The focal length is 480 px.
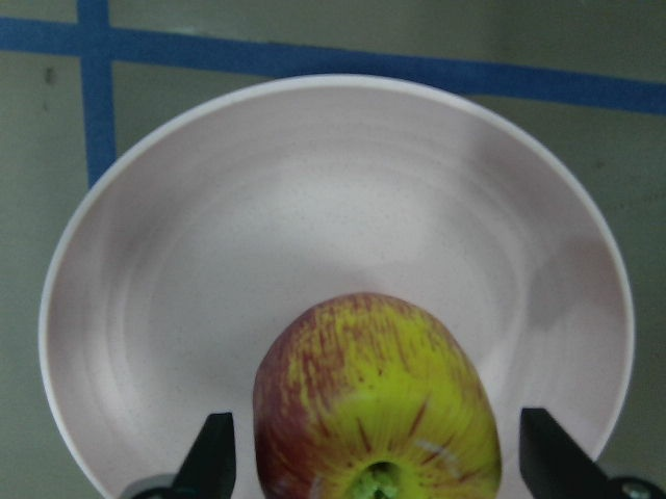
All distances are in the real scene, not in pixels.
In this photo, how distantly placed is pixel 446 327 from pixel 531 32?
0.346ft

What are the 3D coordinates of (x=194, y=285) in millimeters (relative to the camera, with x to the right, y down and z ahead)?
(-52, 13, 175)

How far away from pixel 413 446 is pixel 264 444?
3.9 centimetres

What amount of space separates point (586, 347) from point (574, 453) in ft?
0.20

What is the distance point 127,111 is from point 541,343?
6.62 inches

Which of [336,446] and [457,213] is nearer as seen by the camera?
[336,446]

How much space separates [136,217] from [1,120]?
5.8cm

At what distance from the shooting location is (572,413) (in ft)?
0.59

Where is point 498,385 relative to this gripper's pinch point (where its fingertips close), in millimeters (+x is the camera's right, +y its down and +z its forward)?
(52, -4, 30)

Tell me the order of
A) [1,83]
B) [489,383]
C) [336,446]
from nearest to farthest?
1. [336,446]
2. [1,83]
3. [489,383]

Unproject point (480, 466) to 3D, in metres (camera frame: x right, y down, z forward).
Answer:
(0.036, 0.055, 0.121)

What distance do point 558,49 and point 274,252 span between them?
0.12 metres

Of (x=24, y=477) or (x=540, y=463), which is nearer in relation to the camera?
(x=540, y=463)

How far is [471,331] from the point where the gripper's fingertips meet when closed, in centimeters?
5.3

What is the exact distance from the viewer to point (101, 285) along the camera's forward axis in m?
0.16

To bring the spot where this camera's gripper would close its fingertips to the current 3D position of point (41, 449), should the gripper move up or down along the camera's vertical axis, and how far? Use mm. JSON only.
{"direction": "down", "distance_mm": 28}

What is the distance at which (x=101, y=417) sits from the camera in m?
0.18

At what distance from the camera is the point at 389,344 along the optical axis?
0.419 ft

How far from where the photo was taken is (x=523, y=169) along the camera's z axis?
149 mm

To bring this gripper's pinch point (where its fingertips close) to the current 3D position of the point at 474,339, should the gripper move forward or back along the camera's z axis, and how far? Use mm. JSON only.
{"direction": "forward", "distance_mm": 25}

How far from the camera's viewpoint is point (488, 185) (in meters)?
0.16

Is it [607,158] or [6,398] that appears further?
[6,398]

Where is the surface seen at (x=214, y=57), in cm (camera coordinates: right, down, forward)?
(-3.9, -6.2, 15.5)

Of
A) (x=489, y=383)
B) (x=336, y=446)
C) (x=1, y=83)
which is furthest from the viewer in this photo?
(x=489, y=383)

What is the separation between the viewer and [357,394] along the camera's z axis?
0.12m

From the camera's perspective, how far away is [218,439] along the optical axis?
130 mm

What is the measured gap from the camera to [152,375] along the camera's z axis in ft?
0.60
